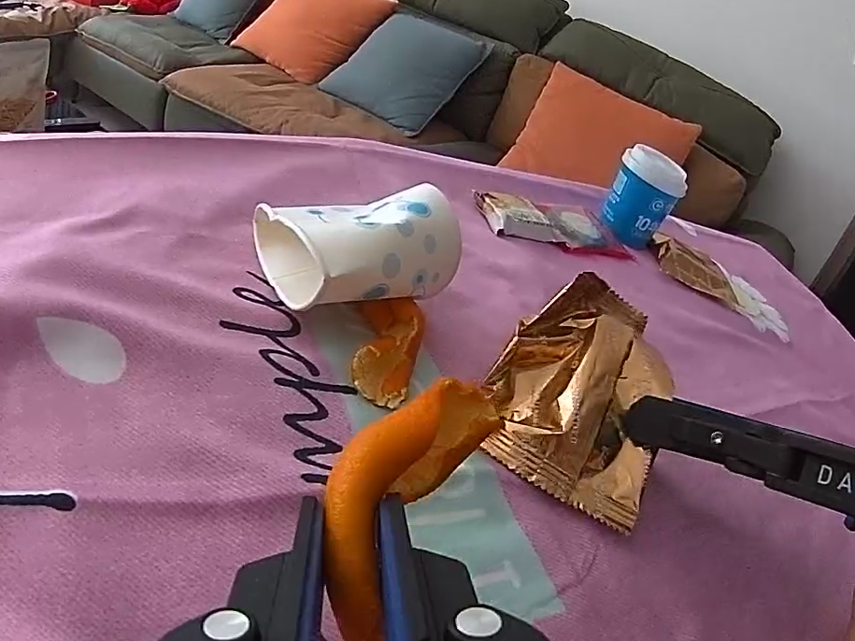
From the camera, how far is the orange peel seen at (385,363)? Reply in plain English.
Answer: The distance from the camera to the orange peel seen at (385,363) is 22.0 cm.
Let me know the length of the white paper cup seen at (395,245). Reply in plain English.
Answer: The maximum extent of the white paper cup seen at (395,245) is roughly 9.0 cm.
Can you tell me which is farther away, the white paper cup seen at (395,245) or the blue-white cup seen at (649,182)? Reply in plain English.
Answer: For the white paper cup seen at (395,245) versus the blue-white cup seen at (649,182), the deeper object is the blue-white cup.
Compute the depth of the pink flowered cloth seen at (58,313) in camera coordinates. Reply in plain English.
Answer: The photo places the pink flowered cloth seen at (58,313) at a depth of 19.5 cm.
